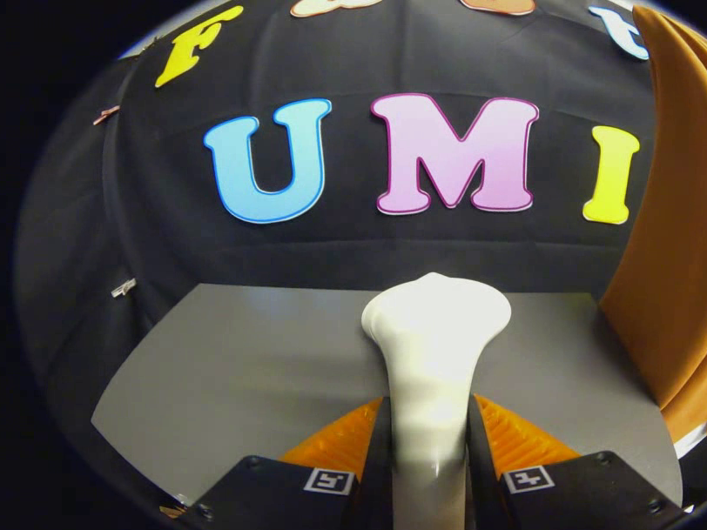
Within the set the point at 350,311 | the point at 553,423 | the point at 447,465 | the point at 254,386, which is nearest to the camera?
the point at 447,465

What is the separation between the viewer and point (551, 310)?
0.787 feet

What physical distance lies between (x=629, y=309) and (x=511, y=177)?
1.753ft

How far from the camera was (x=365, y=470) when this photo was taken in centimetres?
7.3

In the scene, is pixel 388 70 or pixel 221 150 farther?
pixel 221 150

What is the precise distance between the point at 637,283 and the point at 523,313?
12.4 cm

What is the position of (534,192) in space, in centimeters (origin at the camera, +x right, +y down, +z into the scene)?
(43.6, -22.1, 58.9)

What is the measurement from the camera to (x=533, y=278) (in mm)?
709

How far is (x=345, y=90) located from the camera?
0.549 m

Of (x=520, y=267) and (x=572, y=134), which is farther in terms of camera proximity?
(x=520, y=267)

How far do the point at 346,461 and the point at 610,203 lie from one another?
0.899m

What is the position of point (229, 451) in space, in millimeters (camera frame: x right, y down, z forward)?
(-116, 162, 166)

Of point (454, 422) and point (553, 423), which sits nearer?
point (454, 422)

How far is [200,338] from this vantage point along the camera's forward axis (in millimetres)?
304

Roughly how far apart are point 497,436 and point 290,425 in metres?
0.162

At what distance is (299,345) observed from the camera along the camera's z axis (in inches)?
10.50

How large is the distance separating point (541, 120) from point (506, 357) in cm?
65.7

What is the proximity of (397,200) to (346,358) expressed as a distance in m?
0.519

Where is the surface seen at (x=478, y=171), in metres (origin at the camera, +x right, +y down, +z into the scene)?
(0.281, -0.261, 0.597)

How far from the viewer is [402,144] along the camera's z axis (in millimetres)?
600

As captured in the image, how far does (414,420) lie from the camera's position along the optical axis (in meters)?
0.111

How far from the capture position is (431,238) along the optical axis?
0.707 m

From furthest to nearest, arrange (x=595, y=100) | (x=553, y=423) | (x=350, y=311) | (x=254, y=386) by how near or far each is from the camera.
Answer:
(x=595, y=100) → (x=350, y=311) → (x=254, y=386) → (x=553, y=423)
